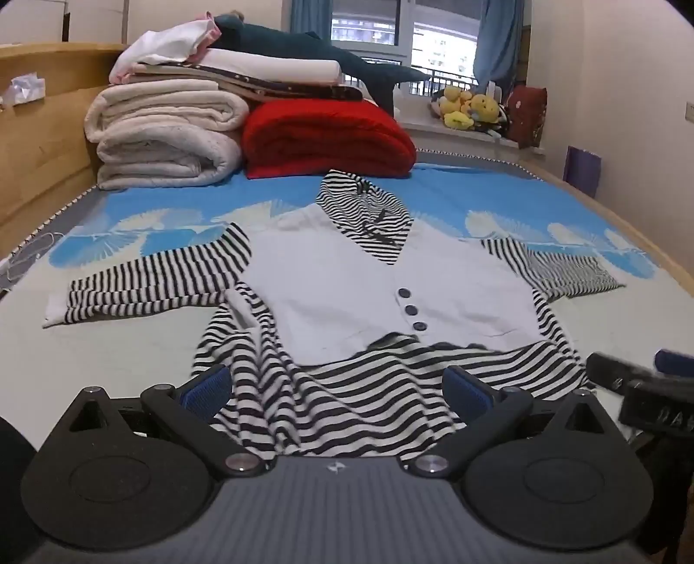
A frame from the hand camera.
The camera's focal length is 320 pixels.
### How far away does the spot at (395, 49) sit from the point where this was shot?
In camera coordinates, the spot at (395, 49) has a depth of 220.9 cm.

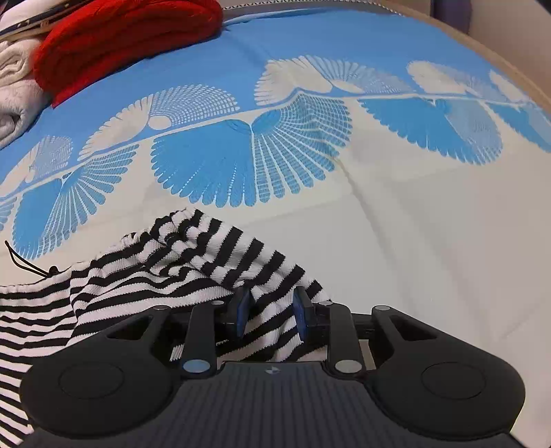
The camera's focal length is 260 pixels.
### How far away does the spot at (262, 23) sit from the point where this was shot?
In camera coordinates, the spot at (262, 23) has a depth of 59.0 cm.

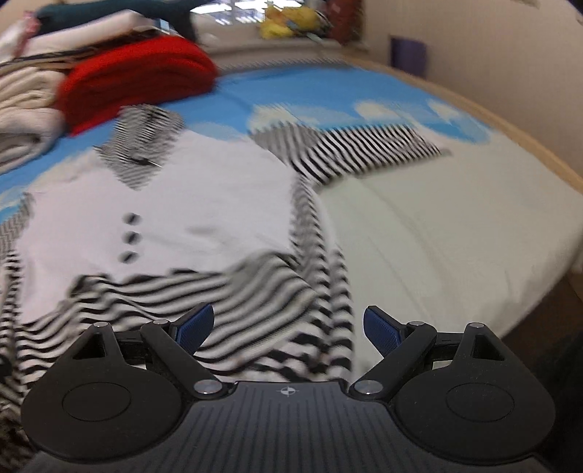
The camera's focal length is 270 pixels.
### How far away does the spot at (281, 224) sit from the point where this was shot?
In camera coordinates, the spot at (281, 224) has a depth of 32.4 cm.

